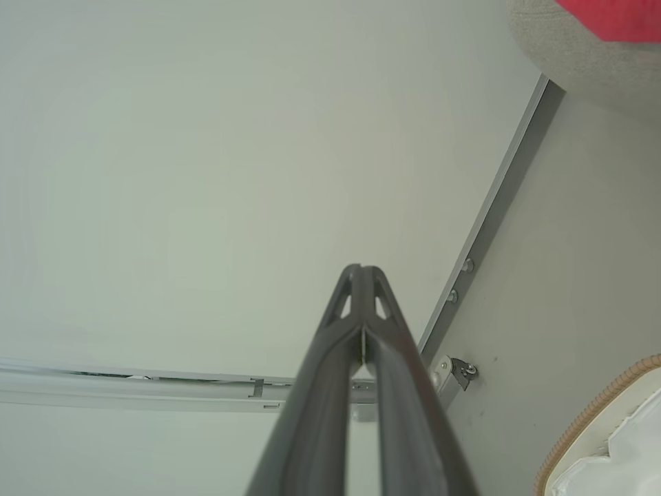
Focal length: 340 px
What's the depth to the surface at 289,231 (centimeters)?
69.1
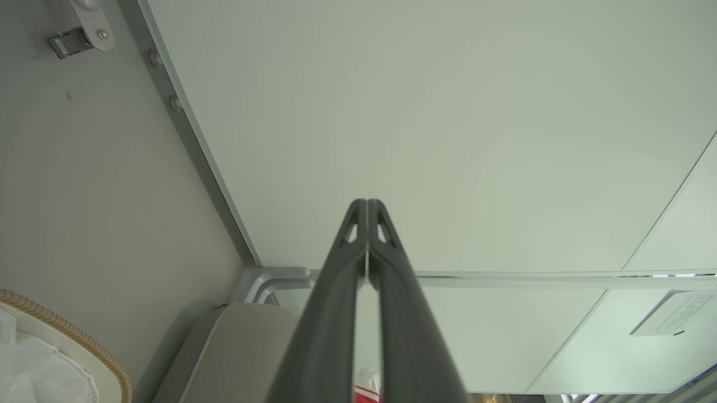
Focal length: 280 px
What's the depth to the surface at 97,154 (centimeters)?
45.7
